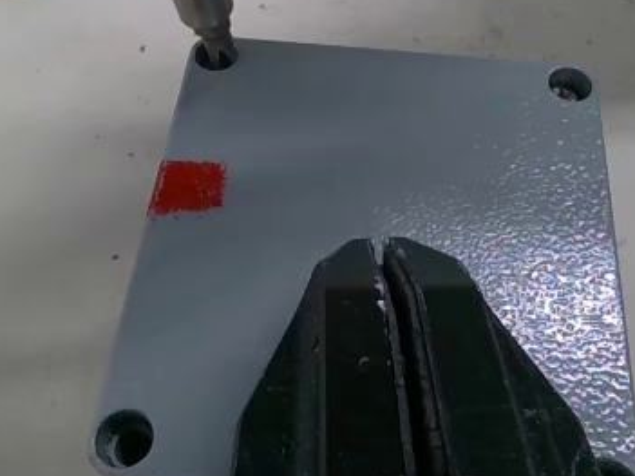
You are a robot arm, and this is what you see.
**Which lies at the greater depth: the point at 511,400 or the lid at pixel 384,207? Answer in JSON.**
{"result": "lid at pixel 384,207"}

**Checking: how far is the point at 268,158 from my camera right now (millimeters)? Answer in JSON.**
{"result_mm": 111}

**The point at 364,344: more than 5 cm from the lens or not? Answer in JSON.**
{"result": true}

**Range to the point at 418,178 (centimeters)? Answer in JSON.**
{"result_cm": 11.2}

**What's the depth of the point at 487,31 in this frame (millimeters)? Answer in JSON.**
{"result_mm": 203}

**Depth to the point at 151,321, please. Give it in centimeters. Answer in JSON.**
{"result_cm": 9.8}

